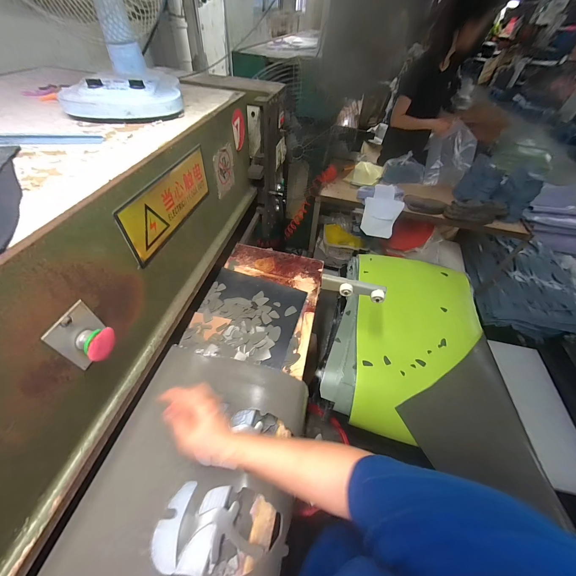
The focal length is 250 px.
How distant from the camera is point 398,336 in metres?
0.996

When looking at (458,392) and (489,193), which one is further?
(489,193)

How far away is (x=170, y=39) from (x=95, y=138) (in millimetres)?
2147

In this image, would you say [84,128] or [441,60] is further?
[441,60]

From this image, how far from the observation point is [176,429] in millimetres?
363

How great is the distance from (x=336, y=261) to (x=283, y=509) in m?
1.605

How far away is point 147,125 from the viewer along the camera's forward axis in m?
0.484

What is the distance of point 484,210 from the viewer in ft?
4.062

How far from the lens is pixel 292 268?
0.790 m

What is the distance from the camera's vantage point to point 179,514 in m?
0.373

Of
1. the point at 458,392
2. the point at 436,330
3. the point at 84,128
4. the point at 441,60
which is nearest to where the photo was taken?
the point at 84,128

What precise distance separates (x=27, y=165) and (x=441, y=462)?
49.63 inches

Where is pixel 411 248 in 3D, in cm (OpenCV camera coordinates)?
(85.7, -27.4, 171.6)

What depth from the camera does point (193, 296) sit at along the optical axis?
58.9 centimetres

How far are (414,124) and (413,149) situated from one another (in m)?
0.138

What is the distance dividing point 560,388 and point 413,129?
1600 mm

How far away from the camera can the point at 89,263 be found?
0.331m

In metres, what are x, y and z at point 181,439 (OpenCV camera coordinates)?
(-0.153, 0.219, 0.357)

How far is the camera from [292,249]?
2.125 m

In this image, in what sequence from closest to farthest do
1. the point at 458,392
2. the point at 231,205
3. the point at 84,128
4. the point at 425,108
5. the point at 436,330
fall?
1. the point at 84,128
2. the point at 231,205
3. the point at 458,392
4. the point at 436,330
5. the point at 425,108

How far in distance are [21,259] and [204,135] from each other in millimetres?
410

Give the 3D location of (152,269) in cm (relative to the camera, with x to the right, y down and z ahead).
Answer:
(-25.1, -3.5, 45.7)

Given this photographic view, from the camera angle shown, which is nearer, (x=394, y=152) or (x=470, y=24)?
(x=470, y=24)
